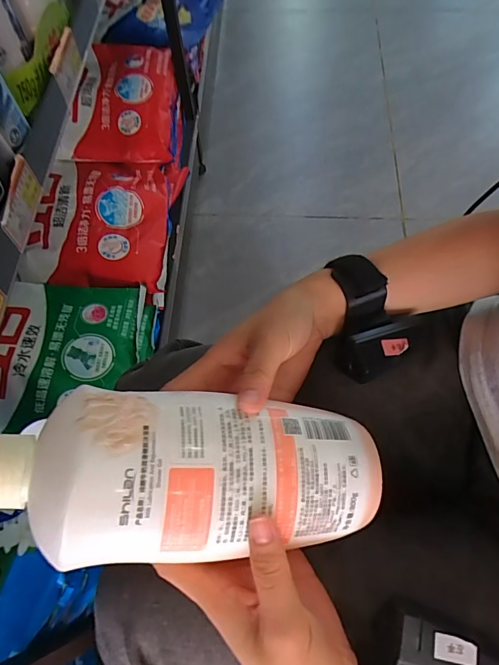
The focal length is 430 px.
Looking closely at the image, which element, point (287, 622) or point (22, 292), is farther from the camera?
point (22, 292)

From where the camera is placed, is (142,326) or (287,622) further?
(142,326)

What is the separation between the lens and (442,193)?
39.23 inches

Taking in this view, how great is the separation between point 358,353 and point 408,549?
15.0cm

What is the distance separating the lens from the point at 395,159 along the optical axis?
1047 mm

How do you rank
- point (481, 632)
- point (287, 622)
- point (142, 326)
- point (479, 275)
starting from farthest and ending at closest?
point (142, 326), point (479, 275), point (481, 632), point (287, 622)

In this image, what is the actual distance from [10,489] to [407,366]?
29.0cm

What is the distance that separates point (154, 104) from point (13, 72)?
41.5cm

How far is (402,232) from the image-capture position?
3.160ft

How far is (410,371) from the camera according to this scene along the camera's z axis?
1.162 ft

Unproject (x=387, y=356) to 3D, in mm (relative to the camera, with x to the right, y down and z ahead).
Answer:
(102, 18, 320)

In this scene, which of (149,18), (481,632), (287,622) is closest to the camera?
(287,622)

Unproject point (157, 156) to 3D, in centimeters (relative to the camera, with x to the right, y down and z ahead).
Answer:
(-16.4, -31.3, 76.6)

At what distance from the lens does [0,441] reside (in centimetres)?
21.8

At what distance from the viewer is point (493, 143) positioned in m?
1.077

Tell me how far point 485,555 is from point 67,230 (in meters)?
0.686

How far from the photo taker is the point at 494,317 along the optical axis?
1.245 ft

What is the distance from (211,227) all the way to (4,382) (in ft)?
1.870

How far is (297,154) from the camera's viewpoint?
1.076 meters

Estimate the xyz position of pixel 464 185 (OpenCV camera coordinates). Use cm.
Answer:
(50.3, -34.4, 100.8)

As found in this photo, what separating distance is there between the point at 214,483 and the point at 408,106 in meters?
1.208

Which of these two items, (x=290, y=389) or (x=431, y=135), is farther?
(x=431, y=135)

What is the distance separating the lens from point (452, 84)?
1181 millimetres
